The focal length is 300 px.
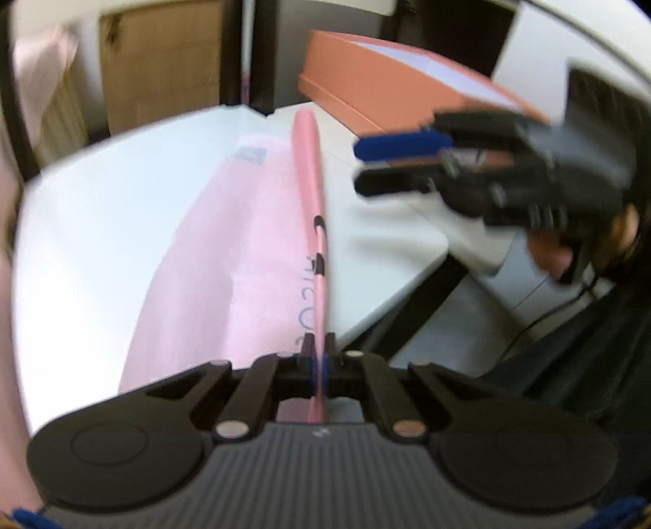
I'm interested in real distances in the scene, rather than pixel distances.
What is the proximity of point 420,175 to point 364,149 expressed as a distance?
56 mm

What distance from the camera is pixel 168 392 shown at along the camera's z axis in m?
0.072

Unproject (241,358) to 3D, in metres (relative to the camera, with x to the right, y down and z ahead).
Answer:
(-0.049, 0.052, 0.168)

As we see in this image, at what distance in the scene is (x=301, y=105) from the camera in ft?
1.465

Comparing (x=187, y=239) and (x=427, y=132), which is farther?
(x=187, y=239)

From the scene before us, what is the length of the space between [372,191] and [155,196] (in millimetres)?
221

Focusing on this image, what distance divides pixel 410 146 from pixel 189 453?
195mm

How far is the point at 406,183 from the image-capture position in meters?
0.152

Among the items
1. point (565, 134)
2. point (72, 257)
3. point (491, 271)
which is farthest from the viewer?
point (491, 271)

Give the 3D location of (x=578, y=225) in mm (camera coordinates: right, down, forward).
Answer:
(128, -23, 109)

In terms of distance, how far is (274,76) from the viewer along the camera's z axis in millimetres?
363

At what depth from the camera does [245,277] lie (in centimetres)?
20.7

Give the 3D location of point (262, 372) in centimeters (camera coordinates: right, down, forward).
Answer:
(-1.9, 3.2, 8.9)

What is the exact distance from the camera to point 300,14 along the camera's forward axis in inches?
16.32

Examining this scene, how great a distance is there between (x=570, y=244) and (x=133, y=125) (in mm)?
1039

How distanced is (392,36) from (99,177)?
1.901 ft

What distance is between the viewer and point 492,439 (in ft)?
0.167

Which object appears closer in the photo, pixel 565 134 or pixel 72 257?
pixel 565 134

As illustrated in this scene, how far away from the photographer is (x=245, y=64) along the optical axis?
359mm

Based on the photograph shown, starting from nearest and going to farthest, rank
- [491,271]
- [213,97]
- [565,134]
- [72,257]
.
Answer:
[565,134] < [72,257] < [491,271] < [213,97]

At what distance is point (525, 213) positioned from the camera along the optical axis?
0.116 meters

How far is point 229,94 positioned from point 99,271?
343mm
